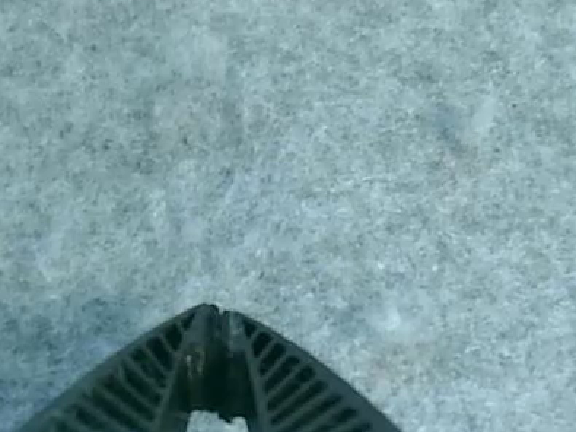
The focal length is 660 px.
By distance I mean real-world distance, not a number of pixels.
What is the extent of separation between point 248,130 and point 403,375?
0.235 ft

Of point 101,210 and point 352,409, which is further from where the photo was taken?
point 101,210

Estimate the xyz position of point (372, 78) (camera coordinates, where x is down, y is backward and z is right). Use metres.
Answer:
(-0.038, -0.180, 0.023)

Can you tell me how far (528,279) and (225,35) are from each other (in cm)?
10.1

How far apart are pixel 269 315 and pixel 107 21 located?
0.091 m

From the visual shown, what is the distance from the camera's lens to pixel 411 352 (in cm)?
15.8

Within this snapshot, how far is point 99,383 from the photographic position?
10.0 cm

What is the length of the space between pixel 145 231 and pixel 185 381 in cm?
5.7

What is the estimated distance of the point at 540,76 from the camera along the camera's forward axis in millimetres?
186

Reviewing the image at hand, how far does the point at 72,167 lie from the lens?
0.532 ft

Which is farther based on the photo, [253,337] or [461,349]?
[461,349]

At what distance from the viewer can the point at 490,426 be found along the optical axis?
15.5 centimetres

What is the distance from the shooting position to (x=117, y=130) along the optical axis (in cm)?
16.6

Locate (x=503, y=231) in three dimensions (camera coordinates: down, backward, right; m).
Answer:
(0.004, -0.171, 0.055)

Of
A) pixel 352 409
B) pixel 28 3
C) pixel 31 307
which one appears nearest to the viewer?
pixel 352 409

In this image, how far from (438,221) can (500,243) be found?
0.054 ft

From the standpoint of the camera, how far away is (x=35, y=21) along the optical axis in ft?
0.569

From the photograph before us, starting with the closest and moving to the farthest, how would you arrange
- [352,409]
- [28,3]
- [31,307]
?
[352,409] → [31,307] → [28,3]

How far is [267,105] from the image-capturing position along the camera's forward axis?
17.3 cm

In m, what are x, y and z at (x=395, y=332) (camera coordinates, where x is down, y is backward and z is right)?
(0.028, -0.159, 0.026)

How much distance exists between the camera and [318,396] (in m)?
0.101

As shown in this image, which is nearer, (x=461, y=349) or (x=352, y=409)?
(x=352, y=409)
